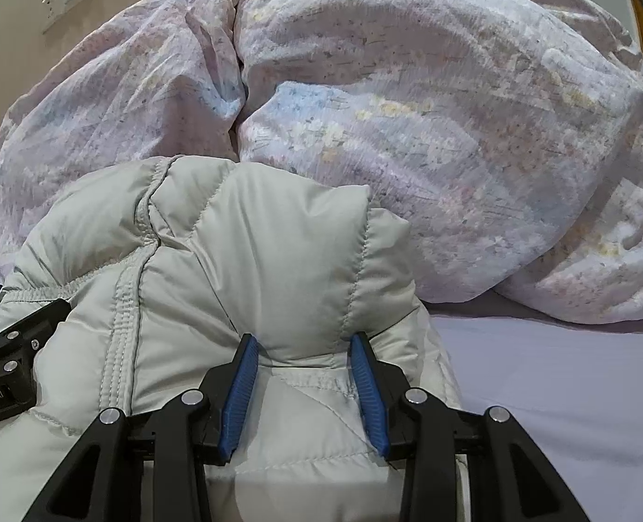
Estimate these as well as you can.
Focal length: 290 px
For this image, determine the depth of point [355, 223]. around 11.5 centimeters
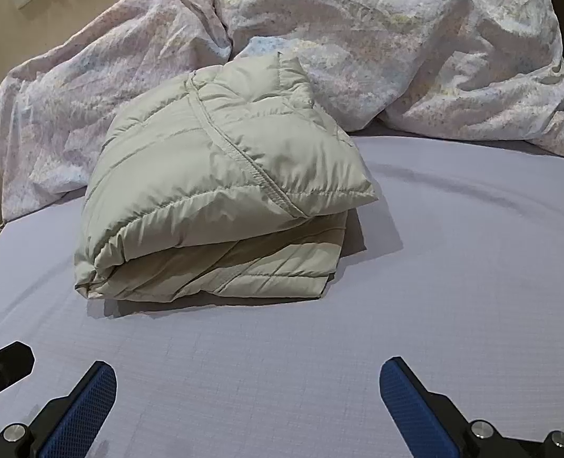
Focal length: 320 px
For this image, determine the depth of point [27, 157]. around 49.7 centimeters
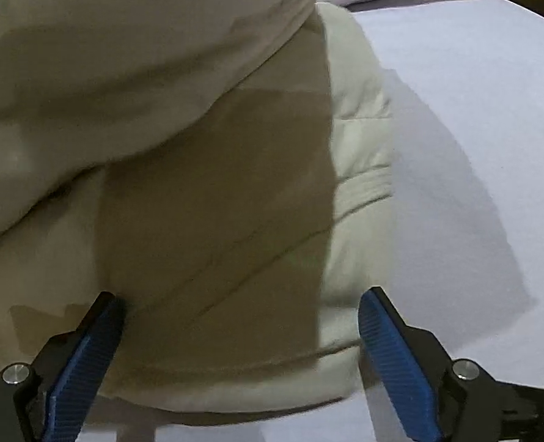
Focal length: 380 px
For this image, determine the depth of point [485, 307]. around 13.0 centimeters
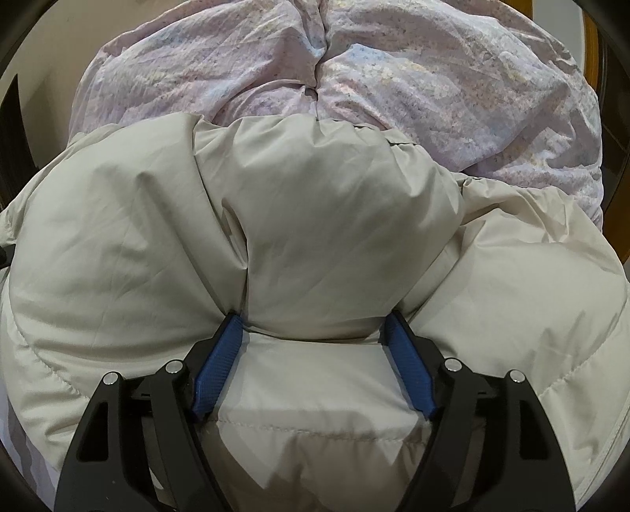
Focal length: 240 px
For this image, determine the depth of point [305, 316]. around 10.8 centimeters
